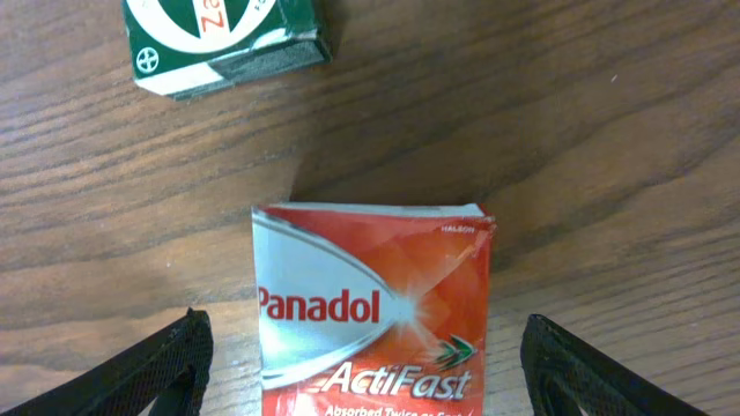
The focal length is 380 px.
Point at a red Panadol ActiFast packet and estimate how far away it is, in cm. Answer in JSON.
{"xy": [374, 270], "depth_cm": 10.3}
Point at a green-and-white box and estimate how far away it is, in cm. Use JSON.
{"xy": [209, 44], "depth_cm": 11.7}
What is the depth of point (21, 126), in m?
0.156
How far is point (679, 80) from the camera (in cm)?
12.5
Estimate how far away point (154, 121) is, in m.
0.148
